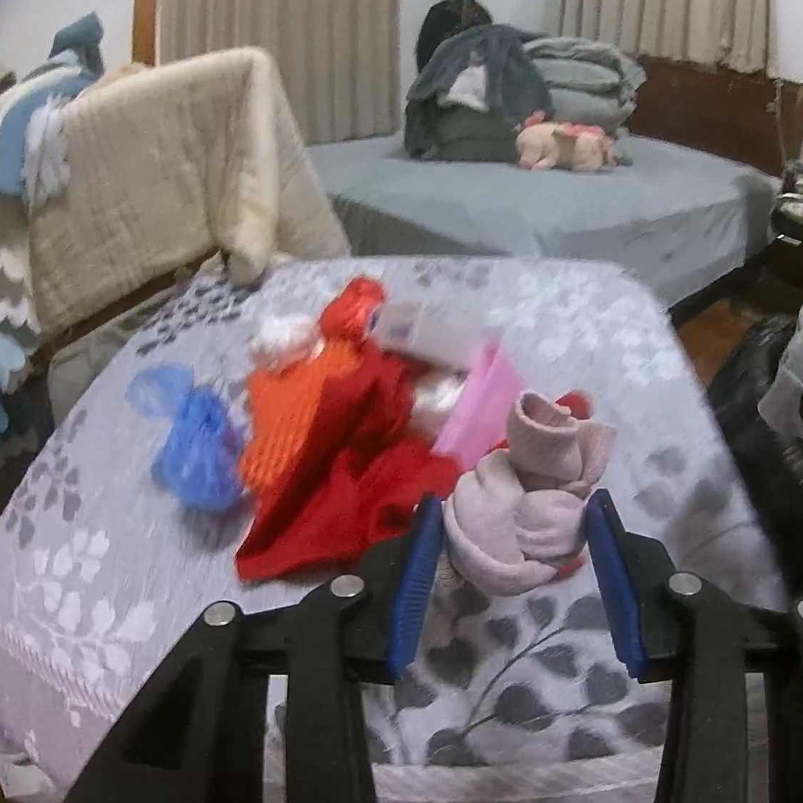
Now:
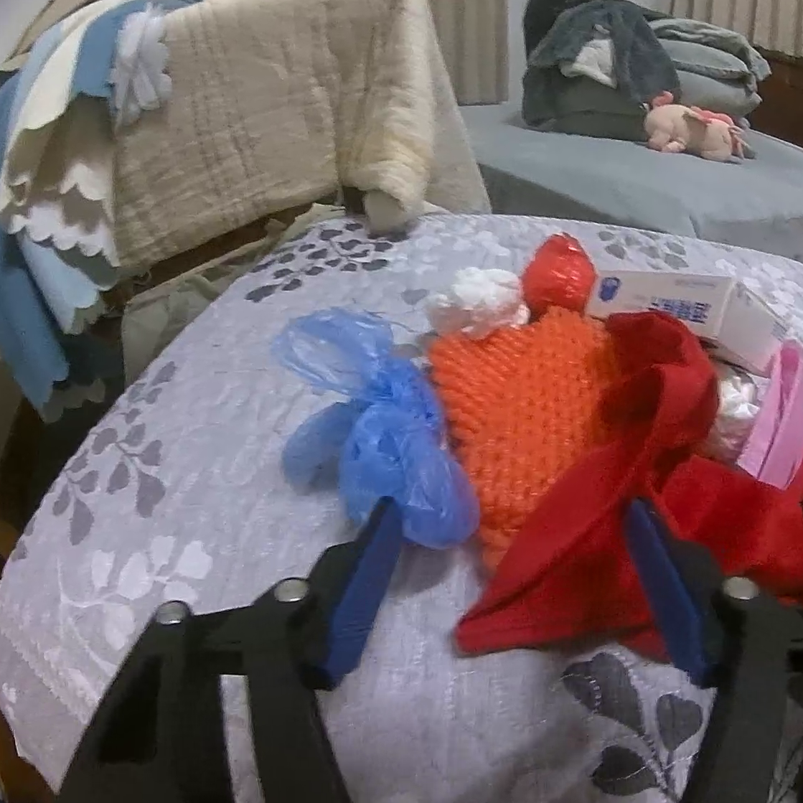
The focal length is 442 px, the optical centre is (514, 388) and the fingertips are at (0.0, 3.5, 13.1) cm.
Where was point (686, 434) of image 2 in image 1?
[365, 424]
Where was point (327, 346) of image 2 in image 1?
[157, 388]
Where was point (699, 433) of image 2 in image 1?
[381, 426]
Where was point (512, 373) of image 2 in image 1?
[294, 395]
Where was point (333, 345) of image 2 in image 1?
[160, 387]
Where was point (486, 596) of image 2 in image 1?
[244, 543]
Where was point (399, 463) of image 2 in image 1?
[189, 454]
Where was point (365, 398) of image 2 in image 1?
[174, 420]
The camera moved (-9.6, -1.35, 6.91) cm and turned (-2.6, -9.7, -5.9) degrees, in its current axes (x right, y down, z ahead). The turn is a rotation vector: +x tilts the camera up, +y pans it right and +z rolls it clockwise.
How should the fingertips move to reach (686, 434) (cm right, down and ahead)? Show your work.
In image 1: (365, 424)
Lens distortion: too large to triangulate
Depth by eye: about 14.4 cm
Right of the camera: about 6.0 cm
Down from the camera: about 1.6 cm
From the fingertips = (right, down, depth) - fingertips = (6.0, 1.6, 14.4) - (0.0, 3.5, 13.1) = (6.0, -1.9, 1.3) cm
Would the fingertips close on that exact spot? no
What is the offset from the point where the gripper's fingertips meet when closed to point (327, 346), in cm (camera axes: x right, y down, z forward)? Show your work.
In image 1: (157, 388)
Lens distortion: too large to triangulate
Depth by eye: about 14.2 cm
Right of the camera: about -6.4 cm
Down from the camera: about -1.4 cm
From the fingertips = (right, down, depth) - fingertips = (-6.4, -1.4, 14.2) - (0.0, 3.5, 13.1) = (-6.4, -4.9, 1.1) cm
Would the fingertips close on that exact spot? no
